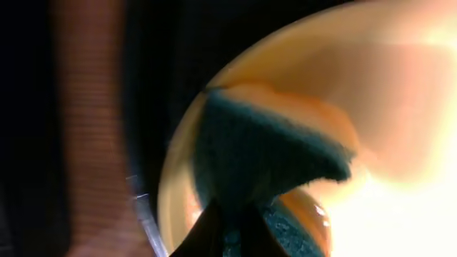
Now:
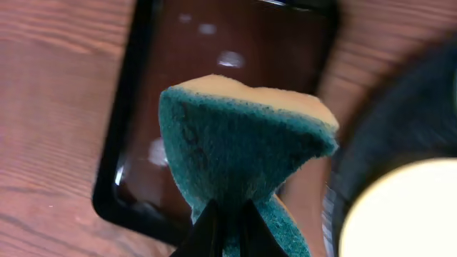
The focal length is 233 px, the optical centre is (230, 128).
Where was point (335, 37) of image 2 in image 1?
out of view
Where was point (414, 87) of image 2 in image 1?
out of view
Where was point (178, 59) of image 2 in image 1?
out of view
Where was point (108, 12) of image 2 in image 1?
out of view
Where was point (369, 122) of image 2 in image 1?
out of view
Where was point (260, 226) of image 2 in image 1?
on the gripper
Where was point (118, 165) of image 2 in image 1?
out of view
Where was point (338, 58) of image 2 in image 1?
out of view
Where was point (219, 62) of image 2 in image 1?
out of view
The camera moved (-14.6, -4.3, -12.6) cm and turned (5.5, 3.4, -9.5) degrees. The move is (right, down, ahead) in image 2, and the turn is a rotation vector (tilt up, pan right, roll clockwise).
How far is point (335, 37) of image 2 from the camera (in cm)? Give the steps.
Match in image 1: out of view, so can't triangulate
Estimated depth ≈ 22.9 cm
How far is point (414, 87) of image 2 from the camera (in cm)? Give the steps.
Match in image 1: out of view, so can't triangulate
Estimated depth ≈ 21.8 cm
